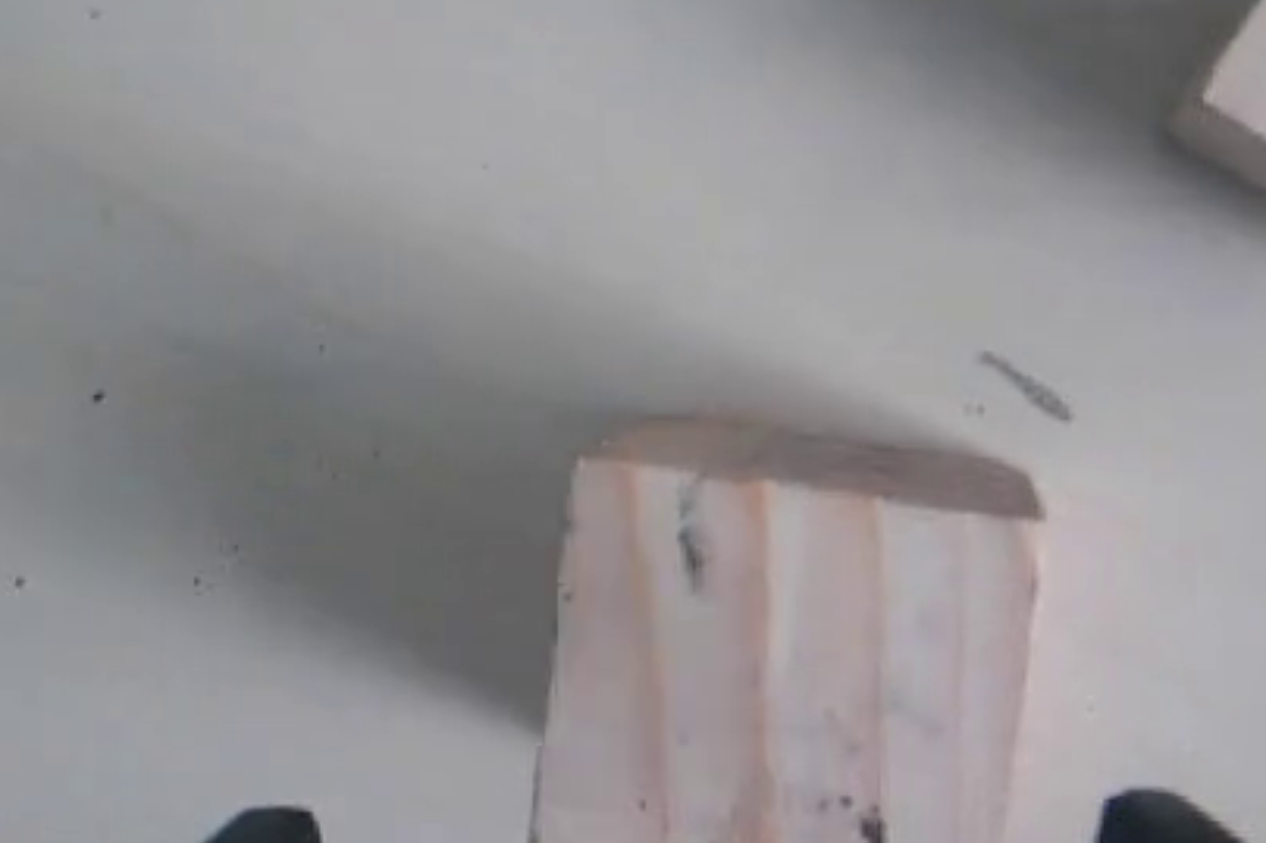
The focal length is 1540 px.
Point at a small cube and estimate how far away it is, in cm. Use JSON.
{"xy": [781, 731], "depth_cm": 16.0}
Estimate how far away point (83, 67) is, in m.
0.221
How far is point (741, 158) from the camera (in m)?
0.205
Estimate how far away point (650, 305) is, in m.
0.210
